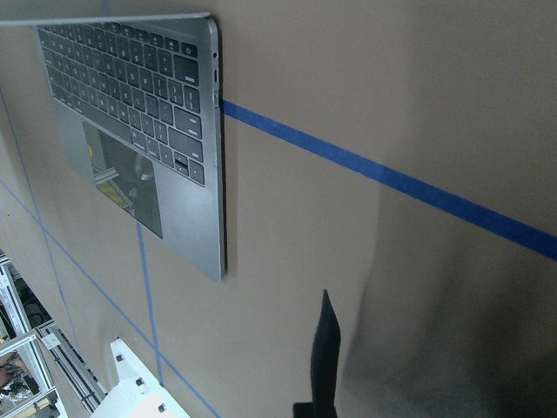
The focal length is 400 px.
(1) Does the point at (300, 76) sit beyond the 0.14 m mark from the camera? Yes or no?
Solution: yes
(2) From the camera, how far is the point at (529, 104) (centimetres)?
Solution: approximately 14.8 cm
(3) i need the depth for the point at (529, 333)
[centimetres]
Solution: approximately 18.0 cm
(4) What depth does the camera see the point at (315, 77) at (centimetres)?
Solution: approximately 21.0 cm
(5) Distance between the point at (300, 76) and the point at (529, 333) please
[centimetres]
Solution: approximately 16.6 cm
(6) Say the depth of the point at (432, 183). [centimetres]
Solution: approximately 18.7 cm
